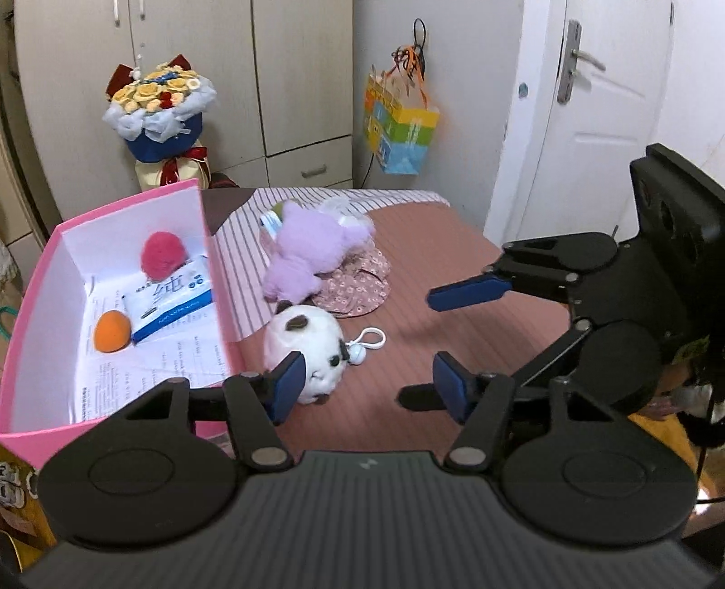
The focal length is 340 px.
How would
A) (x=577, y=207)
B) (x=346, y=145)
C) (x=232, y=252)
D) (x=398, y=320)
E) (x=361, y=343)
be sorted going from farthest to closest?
(x=346, y=145) > (x=577, y=207) > (x=232, y=252) > (x=398, y=320) > (x=361, y=343)

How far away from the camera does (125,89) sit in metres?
0.508

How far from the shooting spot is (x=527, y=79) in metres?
0.566

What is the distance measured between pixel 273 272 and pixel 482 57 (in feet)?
2.148

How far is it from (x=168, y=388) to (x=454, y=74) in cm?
85.1

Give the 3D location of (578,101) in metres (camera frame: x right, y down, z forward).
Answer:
(0.552, -0.463, 0.660)

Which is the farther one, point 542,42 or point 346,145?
point 346,145

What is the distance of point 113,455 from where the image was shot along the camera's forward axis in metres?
0.048

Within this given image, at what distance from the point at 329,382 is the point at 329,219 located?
168 mm

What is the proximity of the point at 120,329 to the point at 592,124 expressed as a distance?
113.4 cm

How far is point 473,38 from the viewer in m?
0.593

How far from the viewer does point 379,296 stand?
1.192 ft

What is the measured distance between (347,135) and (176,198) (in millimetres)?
959

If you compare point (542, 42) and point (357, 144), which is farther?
point (357, 144)

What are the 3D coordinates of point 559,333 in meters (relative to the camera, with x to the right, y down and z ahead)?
(0.222, 0.062, 0.341)

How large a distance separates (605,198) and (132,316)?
4.565ft

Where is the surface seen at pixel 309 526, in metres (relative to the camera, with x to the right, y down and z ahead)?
(-0.009, 0.039, 0.043)

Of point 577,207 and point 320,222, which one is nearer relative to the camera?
point 320,222

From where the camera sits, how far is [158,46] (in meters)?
0.616

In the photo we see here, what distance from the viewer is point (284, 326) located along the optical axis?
0.253 meters

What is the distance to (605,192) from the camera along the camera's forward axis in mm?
985

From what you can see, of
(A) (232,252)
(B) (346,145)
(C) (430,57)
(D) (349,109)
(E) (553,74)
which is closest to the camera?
(A) (232,252)

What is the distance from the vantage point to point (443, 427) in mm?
261
